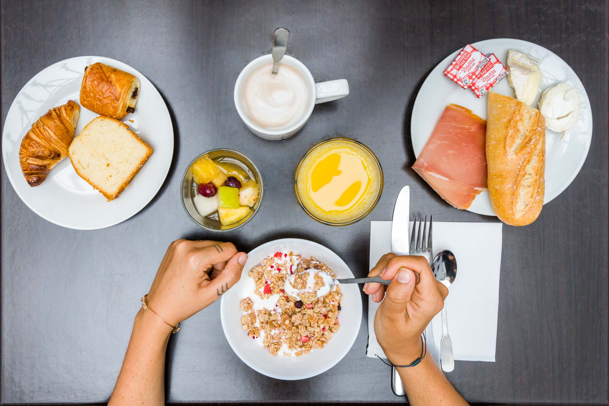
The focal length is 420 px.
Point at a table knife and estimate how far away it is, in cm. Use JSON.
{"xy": [400, 250], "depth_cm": 44.9}
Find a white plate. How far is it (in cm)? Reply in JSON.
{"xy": [552, 76], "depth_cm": 45.9}
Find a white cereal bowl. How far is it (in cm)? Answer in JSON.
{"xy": [282, 361], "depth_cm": 46.6}
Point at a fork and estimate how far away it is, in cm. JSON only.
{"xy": [429, 255], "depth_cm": 46.6}
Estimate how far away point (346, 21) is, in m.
0.485
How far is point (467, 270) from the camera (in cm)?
48.0
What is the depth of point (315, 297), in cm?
45.1
